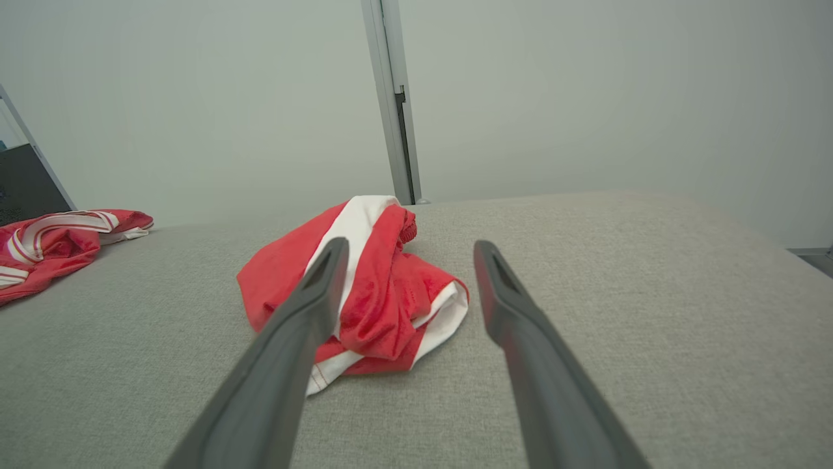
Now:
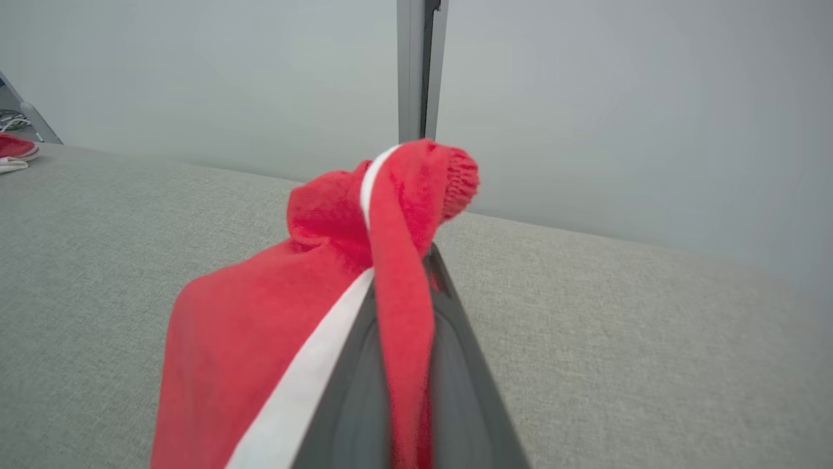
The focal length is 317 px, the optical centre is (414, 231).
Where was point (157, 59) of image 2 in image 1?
[214, 171]
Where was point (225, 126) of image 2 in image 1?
[264, 210]
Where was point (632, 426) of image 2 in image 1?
[554, 241]
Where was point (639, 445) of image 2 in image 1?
[559, 245]
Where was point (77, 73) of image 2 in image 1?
[145, 194]
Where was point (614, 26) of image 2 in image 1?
[510, 88]
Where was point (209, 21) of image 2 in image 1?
[255, 138]
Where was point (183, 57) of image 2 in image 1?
[234, 166]
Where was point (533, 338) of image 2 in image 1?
[496, 225]
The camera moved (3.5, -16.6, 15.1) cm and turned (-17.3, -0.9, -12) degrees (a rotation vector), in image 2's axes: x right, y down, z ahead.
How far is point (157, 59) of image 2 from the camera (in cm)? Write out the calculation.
Match in image 1: (214, 171)
Lens distortion: too large to triangulate
Estimated depth ≈ 54.1 cm
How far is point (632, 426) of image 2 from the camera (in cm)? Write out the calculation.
Match in image 1: (554, 241)
Lens distortion: small
Corrected for the turn = (554, 241) rotated by (17.3, 0.9, 12) degrees = (568, 175)
Shift in y = 175 − 426 = -251 px
Pixels from centre = 175 − 231 = -56 px
Depth = (focal length × move down − pixels from centre × move ahead) ÷ shift = (317 × (-16.6) − (-56) × 15.1) ÷ (-251) = (-5262.2 − (-845.6)) ÷ (-251) = -4416.6 ÷ (-251) = 17.6 cm
